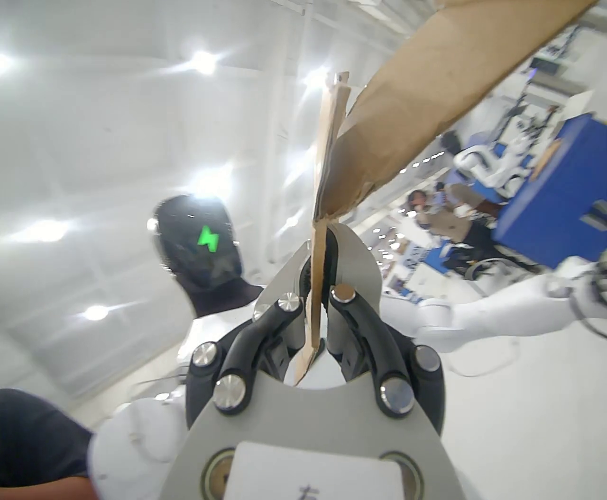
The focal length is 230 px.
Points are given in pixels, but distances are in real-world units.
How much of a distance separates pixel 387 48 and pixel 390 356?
22.007 feet

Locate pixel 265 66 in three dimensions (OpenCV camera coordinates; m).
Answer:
(-0.821, -2.770, 3.587)

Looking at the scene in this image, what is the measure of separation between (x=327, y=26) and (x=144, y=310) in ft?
20.30

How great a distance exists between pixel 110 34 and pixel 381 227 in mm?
6449

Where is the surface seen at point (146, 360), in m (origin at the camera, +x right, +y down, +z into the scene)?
(-3.638, 2.632, 4.504)

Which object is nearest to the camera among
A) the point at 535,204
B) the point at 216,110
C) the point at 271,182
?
the point at 535,204

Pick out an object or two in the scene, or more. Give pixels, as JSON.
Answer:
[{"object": "cardboard sheet", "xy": [326, 179]}]

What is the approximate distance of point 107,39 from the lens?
91.18 inches

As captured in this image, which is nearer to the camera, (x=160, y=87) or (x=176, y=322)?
(x=160, y=87)

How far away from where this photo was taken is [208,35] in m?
2.94

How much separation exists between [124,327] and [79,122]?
346.7 cm

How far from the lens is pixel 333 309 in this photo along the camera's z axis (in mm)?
85

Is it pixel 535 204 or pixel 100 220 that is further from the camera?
pixel 100 220

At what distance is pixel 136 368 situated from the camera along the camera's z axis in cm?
441.6

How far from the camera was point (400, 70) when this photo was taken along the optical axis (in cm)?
8.7

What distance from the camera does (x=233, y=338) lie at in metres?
0.08

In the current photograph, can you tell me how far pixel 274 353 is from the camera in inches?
3.01

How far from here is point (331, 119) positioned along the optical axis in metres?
0.07
